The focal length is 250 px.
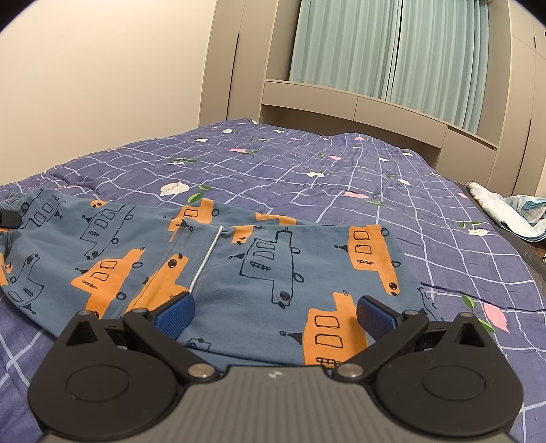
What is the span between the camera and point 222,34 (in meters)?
1.521

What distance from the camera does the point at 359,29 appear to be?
1.559 meters

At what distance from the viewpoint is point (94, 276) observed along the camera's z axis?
0.548 ft

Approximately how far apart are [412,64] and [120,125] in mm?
2281

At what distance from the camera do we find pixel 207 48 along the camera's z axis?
160.7 centimetres

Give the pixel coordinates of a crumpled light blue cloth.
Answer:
[508, 211]

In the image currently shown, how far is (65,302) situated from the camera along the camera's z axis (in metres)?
0.134

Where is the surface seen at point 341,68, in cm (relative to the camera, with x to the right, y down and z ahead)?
(56.1, -146.9, 179.8)

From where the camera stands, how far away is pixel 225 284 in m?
0.159

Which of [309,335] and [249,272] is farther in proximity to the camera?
[249,272]

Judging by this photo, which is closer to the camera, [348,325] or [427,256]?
[348,325]

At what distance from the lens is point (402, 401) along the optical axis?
0.134 ft

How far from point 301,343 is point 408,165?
862 mm

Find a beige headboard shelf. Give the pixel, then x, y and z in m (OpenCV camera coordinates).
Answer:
(358, 106), at (0.570, -0.912, 1.533)

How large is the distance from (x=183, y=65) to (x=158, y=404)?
206.4 centimetres

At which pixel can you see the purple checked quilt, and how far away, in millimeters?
[341,177], 488 millimeters

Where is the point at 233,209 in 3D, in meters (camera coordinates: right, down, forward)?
(-0.049, -0.031, 0.284)

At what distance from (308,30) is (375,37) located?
0.599 metres

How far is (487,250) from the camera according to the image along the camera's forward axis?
0.292 meters

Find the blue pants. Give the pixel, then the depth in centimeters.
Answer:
[239, 266], 17.9 centimeters

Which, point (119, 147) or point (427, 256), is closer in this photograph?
point (427, 256)
